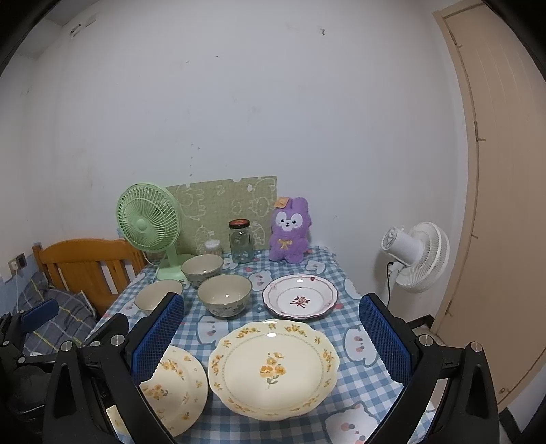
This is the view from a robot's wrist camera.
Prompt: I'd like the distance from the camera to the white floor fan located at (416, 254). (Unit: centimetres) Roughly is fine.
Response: Roughly 64 centimetres.

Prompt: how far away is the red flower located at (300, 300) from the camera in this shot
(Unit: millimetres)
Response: 499 millimetres.

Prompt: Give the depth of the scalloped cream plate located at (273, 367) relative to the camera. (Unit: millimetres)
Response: The scalloped cream plate located at (273, 367) sits about 313 millimetres away.

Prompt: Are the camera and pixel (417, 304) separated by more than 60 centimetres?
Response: Yes

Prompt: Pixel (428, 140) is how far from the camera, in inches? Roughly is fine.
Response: 28 inches from the camera.

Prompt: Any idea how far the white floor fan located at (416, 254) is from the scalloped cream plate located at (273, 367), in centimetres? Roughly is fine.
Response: Around 65 centimetres.

